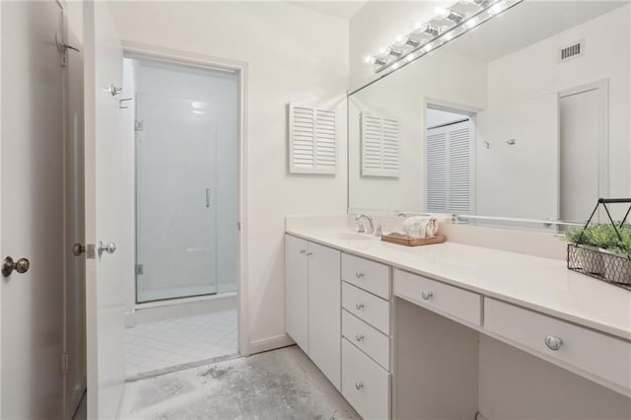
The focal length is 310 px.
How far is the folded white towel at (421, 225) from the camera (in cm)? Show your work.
Opposite edges: (402, 227), (439, 227)
Real span ≈ 19.2 cm
Span in pixels = 439 - 402 = 37 px
Depth = focal length · real span / span in pixels = 310 · 19.2 / 37 = 160.9 cm
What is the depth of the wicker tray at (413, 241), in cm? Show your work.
Opposite edges: (381, 239), (445, 241)
Real span ≈ 32.7 cm
Span in pixels = √((445 - 381)² + (241 - 239)²) = 64 px
Depth = focal length · real span / span in pixels = 310 · 32.7 / 64 = 158.4 cm
